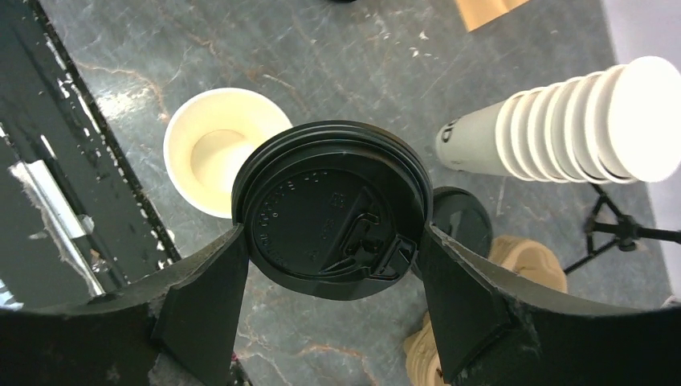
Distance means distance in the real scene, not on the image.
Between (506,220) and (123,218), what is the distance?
0.459m

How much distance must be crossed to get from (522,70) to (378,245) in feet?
1.491

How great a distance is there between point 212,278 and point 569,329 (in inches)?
3.42

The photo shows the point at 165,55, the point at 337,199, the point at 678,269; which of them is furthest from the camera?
the point at 678,269

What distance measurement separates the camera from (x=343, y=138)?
0.133m

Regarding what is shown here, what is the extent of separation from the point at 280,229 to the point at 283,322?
0.256 m

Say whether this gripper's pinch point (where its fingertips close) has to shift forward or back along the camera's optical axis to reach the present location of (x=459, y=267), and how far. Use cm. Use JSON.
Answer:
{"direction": "back", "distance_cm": 4.9}

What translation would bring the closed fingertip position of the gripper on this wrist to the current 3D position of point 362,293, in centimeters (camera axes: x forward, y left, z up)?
(1.3, -1.3, -3.0)

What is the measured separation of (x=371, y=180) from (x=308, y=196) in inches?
1.00

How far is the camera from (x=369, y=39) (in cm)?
39.2

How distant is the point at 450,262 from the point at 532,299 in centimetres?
3.7

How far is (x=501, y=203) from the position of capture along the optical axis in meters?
0.476

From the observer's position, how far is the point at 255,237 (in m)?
0.144

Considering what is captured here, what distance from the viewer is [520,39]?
0.479 metres

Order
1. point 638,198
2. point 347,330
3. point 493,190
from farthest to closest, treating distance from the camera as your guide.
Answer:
1. point 638,198
2. point 493,190
3. point 347,330

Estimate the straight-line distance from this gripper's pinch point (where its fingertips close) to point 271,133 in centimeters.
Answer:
16.2

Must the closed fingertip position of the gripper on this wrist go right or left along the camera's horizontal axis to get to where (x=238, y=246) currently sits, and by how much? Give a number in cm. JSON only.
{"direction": "left", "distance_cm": 3.6}

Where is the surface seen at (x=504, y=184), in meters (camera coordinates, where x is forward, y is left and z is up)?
(0.477, -0.229, 0.013)

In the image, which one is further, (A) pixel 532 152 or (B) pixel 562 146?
(A) pixel 532 152

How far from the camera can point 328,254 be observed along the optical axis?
5.96 inches

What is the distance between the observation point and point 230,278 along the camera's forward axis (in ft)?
0.386

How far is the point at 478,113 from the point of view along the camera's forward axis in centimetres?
37.1

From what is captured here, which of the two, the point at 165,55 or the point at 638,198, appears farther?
the point at 638,198

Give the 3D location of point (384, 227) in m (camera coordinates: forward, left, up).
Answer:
(0.145, -0.019, -0.014)

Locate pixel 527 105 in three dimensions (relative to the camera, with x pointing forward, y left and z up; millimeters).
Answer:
(303, -165, 78)

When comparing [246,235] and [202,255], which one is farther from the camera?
[246,235]

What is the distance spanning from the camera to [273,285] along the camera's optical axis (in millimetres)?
361
